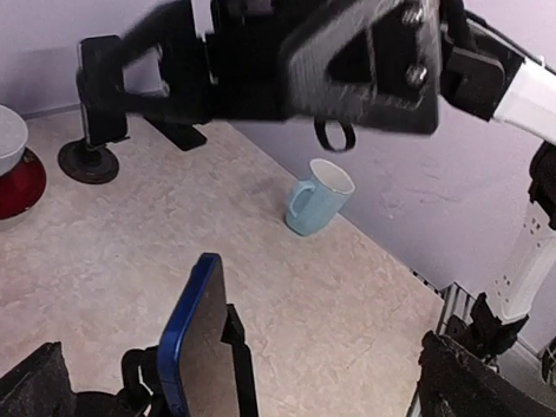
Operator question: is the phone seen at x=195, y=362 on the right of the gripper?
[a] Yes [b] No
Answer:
b
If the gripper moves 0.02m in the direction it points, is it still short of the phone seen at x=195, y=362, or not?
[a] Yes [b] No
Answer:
a
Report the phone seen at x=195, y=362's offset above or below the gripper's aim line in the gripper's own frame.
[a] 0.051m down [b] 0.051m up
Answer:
a
